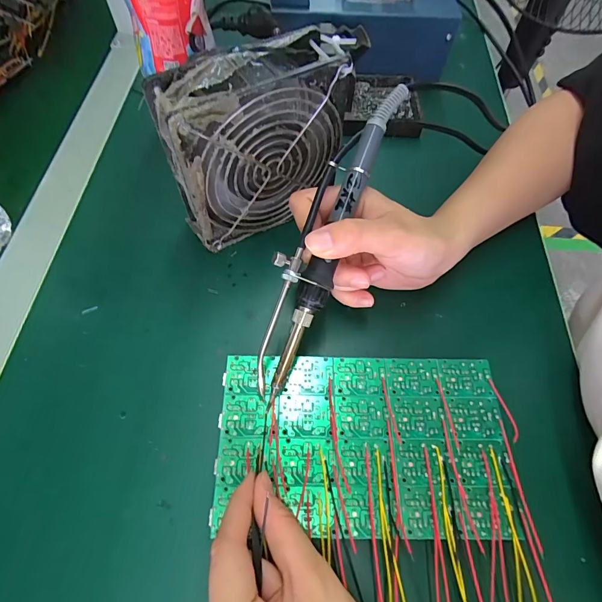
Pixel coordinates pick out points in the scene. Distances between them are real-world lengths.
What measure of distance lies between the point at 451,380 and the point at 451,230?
0.100 meters

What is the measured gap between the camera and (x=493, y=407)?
235 millimetres

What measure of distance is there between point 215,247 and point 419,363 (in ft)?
0.579

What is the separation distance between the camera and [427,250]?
0.741ft

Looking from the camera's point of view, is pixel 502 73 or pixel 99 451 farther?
pixel 502 73

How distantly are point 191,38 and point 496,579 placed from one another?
40.1 cm

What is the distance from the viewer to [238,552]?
0.162 m

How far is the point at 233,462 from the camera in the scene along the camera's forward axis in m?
0.214

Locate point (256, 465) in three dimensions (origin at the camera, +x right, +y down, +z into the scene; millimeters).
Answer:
(-26, 96, 214)

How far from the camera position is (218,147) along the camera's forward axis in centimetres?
21.6

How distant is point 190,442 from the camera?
231 millimetres

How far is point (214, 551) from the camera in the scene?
0.163m

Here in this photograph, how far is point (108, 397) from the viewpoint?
0.801 ft

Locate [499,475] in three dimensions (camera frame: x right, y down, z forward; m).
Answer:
(0.117, 0.102, 0.216)

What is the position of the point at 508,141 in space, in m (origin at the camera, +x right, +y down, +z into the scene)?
(0.167, -0.128, 0.297)

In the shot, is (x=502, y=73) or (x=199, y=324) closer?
(x=199, y=324)

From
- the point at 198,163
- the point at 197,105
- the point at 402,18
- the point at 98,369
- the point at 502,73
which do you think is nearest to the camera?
the point at 197,105

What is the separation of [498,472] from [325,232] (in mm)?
174

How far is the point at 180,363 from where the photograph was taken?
0.257 meters

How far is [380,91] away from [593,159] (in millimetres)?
213

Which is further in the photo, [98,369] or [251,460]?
[98,369]

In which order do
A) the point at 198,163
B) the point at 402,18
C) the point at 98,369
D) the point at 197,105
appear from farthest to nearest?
the point at 402,18, the point at 98,369, the point at 198,163, the point at 197,105

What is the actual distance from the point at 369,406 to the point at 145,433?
0.469ft
